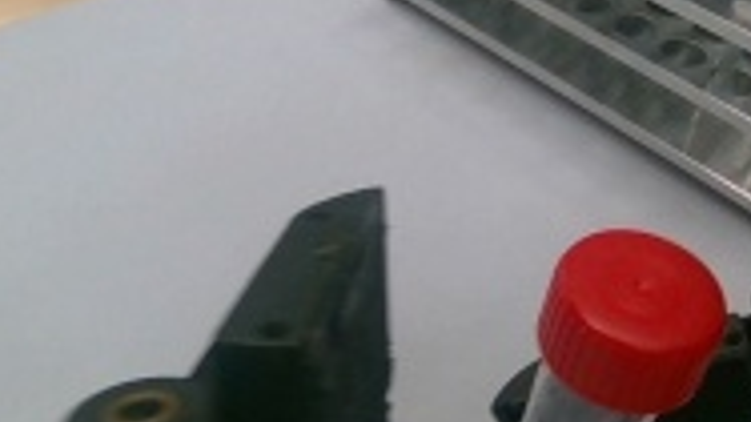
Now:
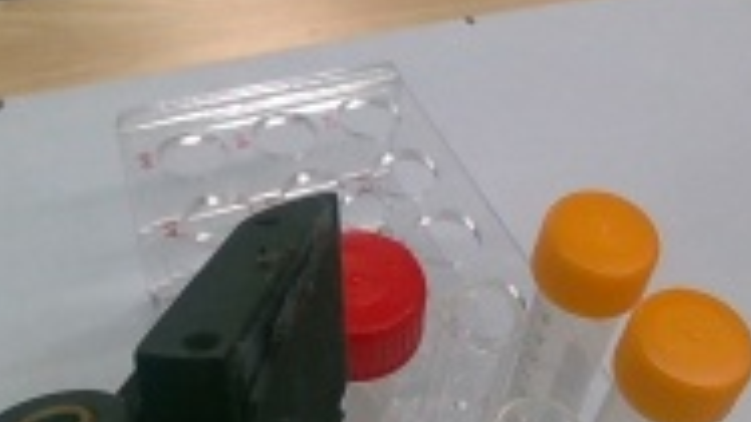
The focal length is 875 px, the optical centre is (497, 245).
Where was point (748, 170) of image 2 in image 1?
[267, 134]
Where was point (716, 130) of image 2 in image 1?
[236, 100]
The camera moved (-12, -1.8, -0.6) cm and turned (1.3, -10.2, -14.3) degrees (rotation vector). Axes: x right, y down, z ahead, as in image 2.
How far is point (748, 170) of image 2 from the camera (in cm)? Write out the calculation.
In image 1: (267, 134)
Lens distortion: small
Corrected for the turn = (267, 134) rotated by (-1.3, 10.2, 14.3) degrees = (457, 124)
Parallax in x = 457 − 748 = -291 px
Pixels from centre = 457 − 497 = -40 px
Depth = (focal length × move right − pixels from centre × move ahead) / parallax = (875 × (-12) − (-40) × (-0.6)) / (-291) = (-10500 − 24) / (-291) = -10524 / (-291) = 36.2 cm
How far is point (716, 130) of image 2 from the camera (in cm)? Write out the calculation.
In image 1: (236, 100)
Lens distortion: small
Corrected for the turn = (236, 100) rotated by (-1.3, 10.2, 14.3) degrees = (437, 86)
Parallax in x = 437 − 716 = -279 px
Pixels from centre = 437 − 497 = -60 px
Depth = (focal length × move right − pixels from centre × move ahead) / parallax = (875 × (-12) − (-60) × (-0.6)) / (-279) = (-10500 − 36) / (-279) = -10536 / (-279) = 37.8 cm
